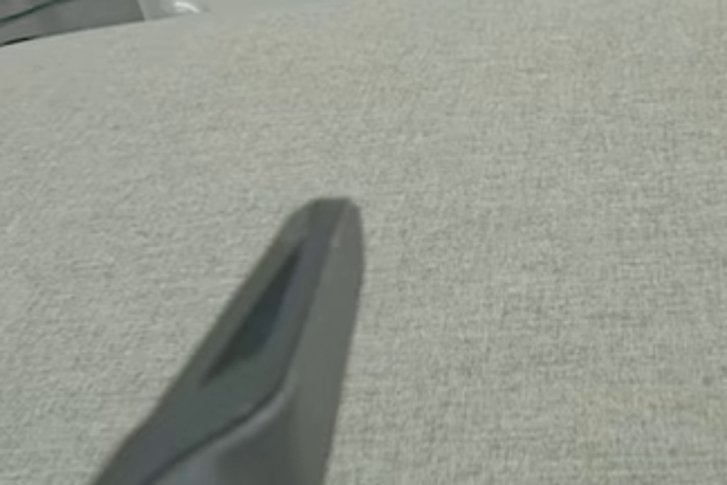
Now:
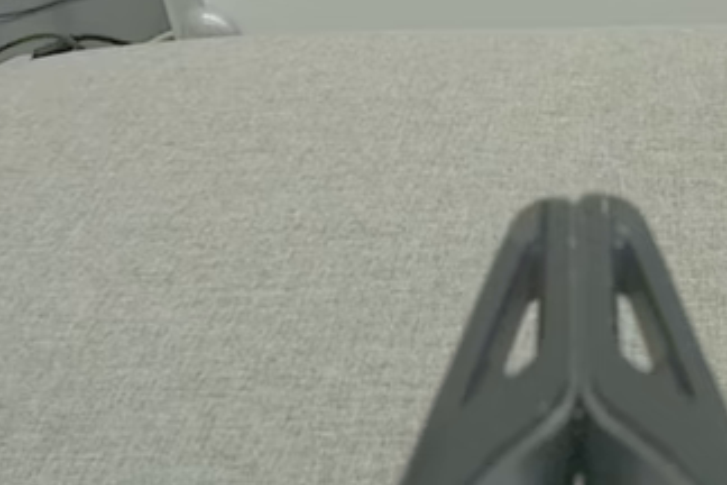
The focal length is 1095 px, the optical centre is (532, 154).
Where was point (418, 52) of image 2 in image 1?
[385, 17]
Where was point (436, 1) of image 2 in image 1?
out of view
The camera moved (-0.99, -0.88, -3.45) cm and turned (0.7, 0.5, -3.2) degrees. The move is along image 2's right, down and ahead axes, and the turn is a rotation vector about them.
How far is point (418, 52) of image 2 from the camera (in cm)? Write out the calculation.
Same point in image 1: (385, 17)
Lens distortion: small
Corrected for the turn = (385, 17) rotated by (-0.7, -0.5, 3.2) degrees = (383, 22)
Shift in x = 383 - 418 = -35 px
Pixels from centre = 383 - 532 = -149 px
Depth = (focal length × move right - pixels from centre × move ahead) / shift = (1095 × (-0.99) - (-149) × (-3.45)) / (-35) = (-1084.05 - 514.05) / (-35) = -1598.1 / (-35) = 45.7 cm
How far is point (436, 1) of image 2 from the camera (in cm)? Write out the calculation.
Same point in image 1: out of view, so can't triangulate
Estimated depth ≈ 73.9 cm
